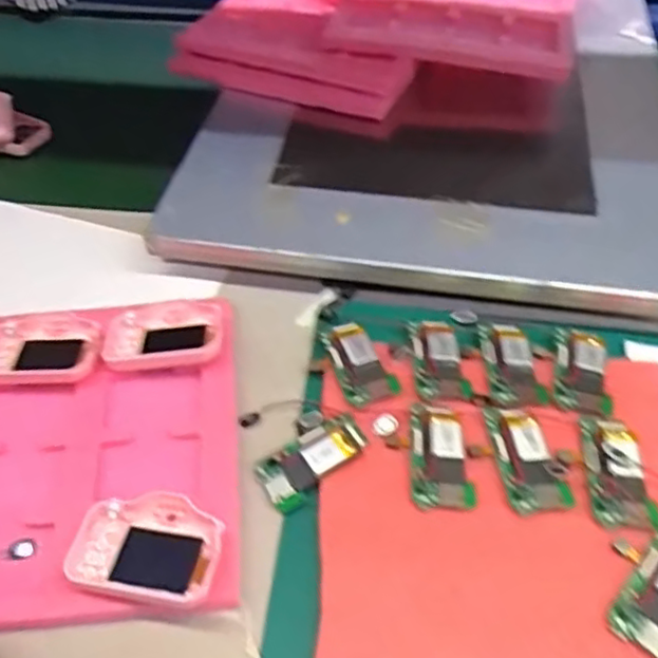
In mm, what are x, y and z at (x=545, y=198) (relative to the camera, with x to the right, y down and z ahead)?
(169, -103, 563)

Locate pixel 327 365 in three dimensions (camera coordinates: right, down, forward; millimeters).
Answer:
(-1, 26, 500)

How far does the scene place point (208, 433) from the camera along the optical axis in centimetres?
46.7

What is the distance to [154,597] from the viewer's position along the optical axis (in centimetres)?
38.6

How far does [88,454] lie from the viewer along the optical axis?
1.503 feet

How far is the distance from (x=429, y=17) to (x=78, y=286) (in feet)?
1.43

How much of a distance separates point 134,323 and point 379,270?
0.607 ft

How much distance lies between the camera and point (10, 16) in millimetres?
893

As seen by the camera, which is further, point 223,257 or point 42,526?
point 223,257

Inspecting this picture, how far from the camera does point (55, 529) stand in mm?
425

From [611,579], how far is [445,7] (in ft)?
1.78

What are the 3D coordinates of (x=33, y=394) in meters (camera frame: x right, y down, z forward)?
(-0.205, 0.045, 0.484)

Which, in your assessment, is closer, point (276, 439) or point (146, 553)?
point (146, 553)

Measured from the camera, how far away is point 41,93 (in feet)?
2.66

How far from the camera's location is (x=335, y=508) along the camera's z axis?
0.43 m

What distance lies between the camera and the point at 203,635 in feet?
1.29

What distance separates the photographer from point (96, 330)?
0.51 metres

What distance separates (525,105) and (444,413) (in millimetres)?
357

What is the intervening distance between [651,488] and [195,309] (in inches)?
12.56

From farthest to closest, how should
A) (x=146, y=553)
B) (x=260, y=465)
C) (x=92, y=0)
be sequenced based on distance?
(x=92, y=0)
(x=260, y=465)
(x=146, y=553)

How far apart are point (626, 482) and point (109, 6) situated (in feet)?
2.71

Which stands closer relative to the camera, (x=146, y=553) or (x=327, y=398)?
(x=146, y=553)

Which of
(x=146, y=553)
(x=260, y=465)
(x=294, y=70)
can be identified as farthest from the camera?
(x=294, y=70)
